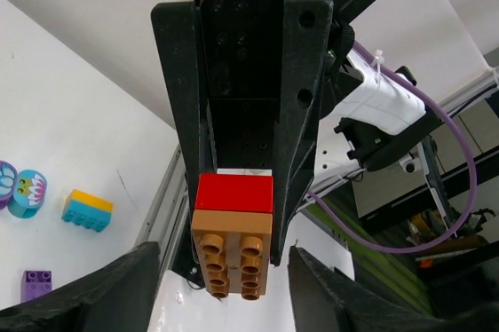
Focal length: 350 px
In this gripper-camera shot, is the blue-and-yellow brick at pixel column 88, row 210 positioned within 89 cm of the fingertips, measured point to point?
Yes.

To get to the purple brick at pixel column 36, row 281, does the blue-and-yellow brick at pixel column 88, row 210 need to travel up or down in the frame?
Down.

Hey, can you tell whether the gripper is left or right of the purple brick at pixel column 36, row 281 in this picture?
Right.

